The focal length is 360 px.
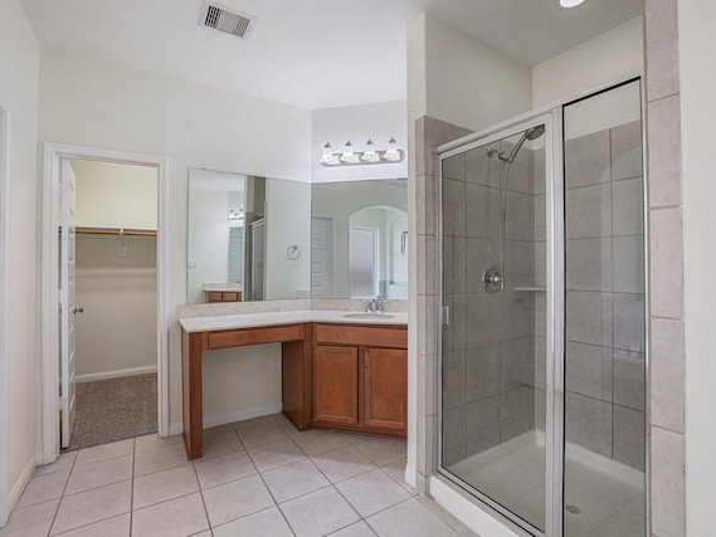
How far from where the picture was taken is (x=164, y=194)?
2632mm

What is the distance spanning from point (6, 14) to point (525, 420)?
11.1ft

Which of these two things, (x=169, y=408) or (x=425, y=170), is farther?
(x=169, y=408)

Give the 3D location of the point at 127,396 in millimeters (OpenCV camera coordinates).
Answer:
(-2169, 1208, 3415)

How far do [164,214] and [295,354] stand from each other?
1.41 meters

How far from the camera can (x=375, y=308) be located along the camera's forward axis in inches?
117

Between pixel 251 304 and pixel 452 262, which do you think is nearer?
pixel 452 262

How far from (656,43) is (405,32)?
5.01ft

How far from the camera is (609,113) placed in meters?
1.47

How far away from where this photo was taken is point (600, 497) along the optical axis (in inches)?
62.2

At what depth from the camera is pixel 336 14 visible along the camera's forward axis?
2.03 meters

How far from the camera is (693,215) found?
913mm

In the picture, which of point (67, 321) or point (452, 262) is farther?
point (67, 321)

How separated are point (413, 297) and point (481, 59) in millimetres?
1555

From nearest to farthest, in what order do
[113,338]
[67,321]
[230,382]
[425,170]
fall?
[425,170], [67,321], [230,382], [113,338]

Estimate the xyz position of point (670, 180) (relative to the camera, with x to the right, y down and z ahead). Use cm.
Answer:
(83, -23, 96)

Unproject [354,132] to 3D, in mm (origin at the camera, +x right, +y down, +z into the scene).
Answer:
(-34, -1176, 3144)

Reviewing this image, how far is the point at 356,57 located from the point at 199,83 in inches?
48.9

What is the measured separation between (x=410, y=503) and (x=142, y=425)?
2162 mm

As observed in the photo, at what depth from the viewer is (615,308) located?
1.69 meters

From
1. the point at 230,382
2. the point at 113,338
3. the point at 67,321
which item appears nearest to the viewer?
the point at 67,321

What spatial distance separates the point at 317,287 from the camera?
317 cm

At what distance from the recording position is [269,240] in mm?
3049
